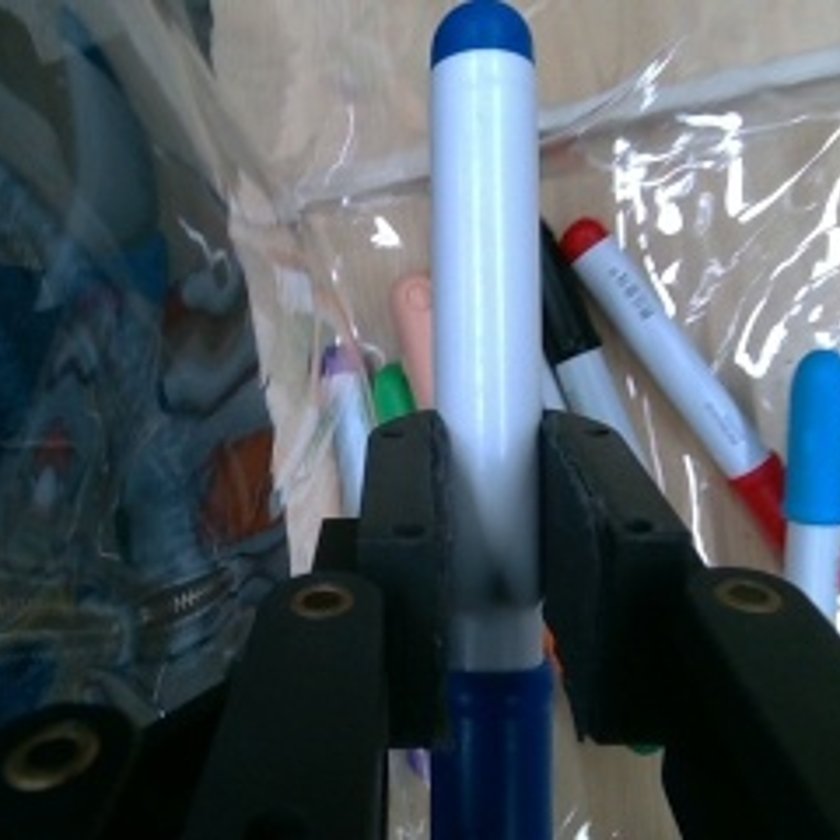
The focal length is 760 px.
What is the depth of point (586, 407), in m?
0.226
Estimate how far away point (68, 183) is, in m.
0.294
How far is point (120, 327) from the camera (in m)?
0.283
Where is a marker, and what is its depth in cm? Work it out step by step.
Position in the image: (750, 463)
Endpoints: (575, 222), (782, 513)
Span in pixels = sqrt((782 - 575)^2 + (513 - 222)^2) = 357 px
Actual span ≈ 10.5 cm
Distance = focal length * actual span / span in pixels = 760 * 10.5 / 357 = 22.4 cm
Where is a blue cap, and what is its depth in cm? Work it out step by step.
Position in the image: (824, 393)
Endpoints: (816, 523), (823, 352)
Span in pixels = sqrt((823 - 816)^2 + (523 - 352)^2) = 171 px
Actual span ≈ 4.7 cm
Distance = focal length * actual span / span in pixels = 760 * 4.7 / 171 = 20.9 cm
